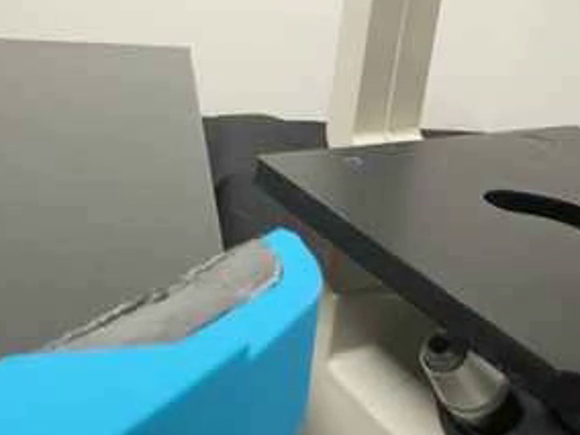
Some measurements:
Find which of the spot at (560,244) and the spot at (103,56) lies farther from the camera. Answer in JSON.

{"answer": "spot at (103,56)"}

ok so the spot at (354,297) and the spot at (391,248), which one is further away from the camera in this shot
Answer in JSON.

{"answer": "spot at (354,297)"}

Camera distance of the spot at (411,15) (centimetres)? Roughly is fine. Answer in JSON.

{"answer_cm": 43}

